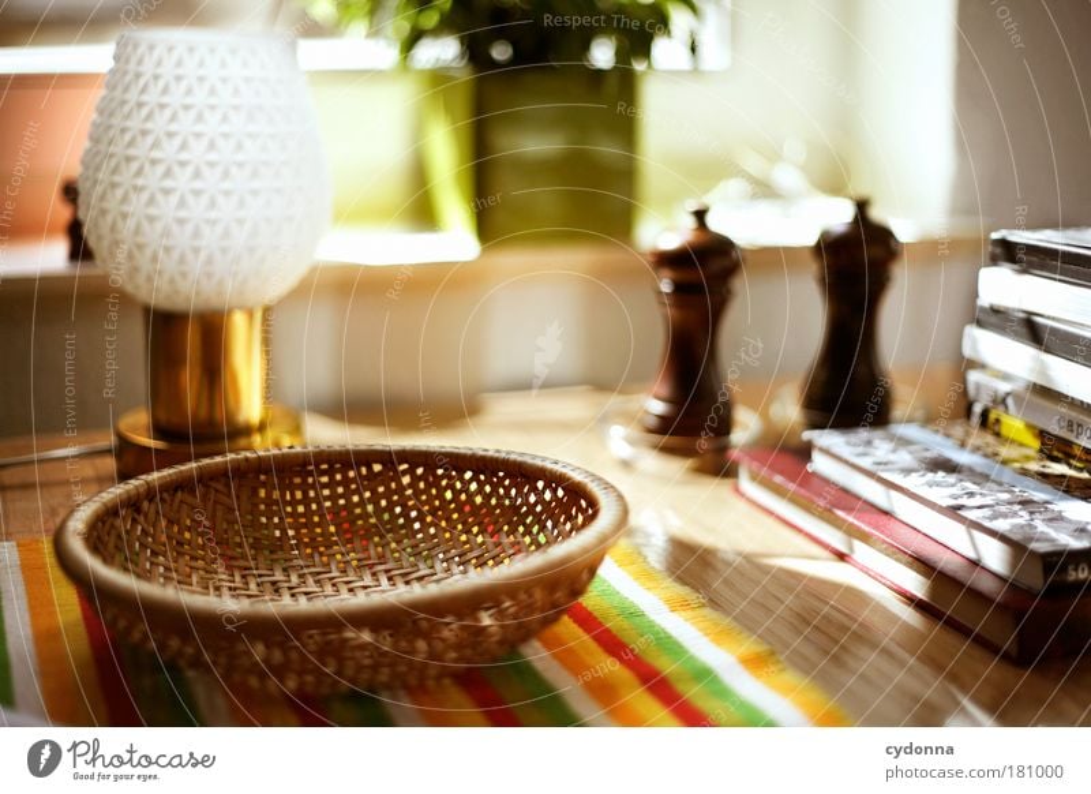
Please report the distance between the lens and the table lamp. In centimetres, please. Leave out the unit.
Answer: 104.9
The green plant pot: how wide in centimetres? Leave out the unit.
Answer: 13.0
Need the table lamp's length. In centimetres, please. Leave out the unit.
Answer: 24.9
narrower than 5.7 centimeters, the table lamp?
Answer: no
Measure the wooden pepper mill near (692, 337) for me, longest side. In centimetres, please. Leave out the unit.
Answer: 16.2
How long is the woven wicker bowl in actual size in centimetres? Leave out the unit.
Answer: 28.3
